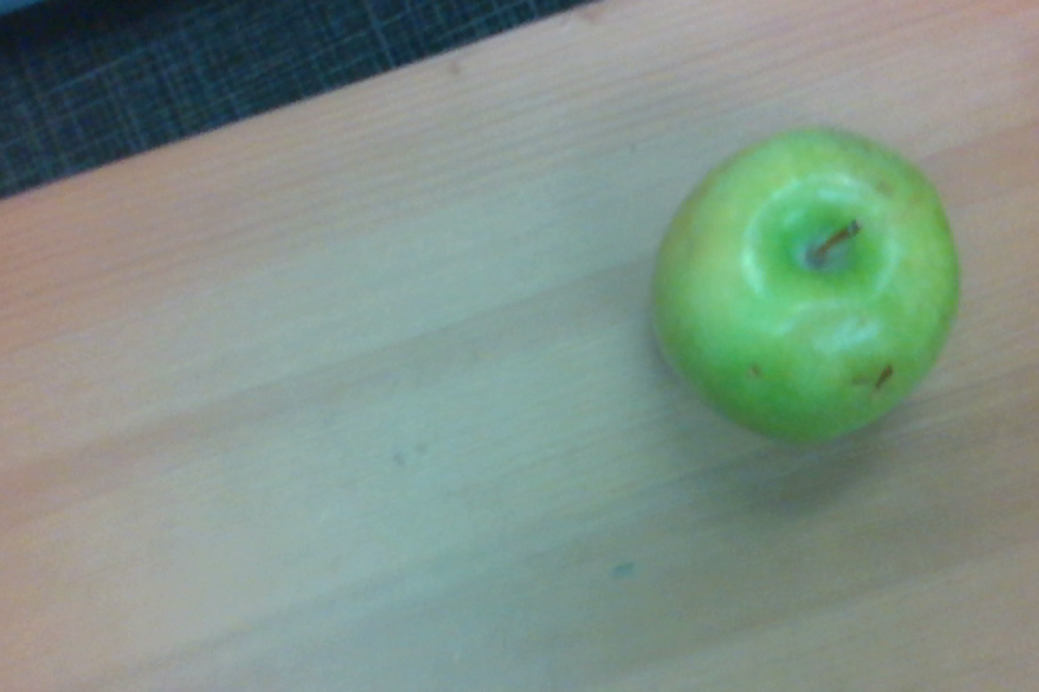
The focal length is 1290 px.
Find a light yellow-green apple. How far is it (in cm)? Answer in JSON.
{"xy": [807, 284], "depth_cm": 27.7}
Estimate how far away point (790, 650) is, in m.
0.330
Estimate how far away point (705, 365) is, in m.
0.285
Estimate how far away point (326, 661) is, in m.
0.331
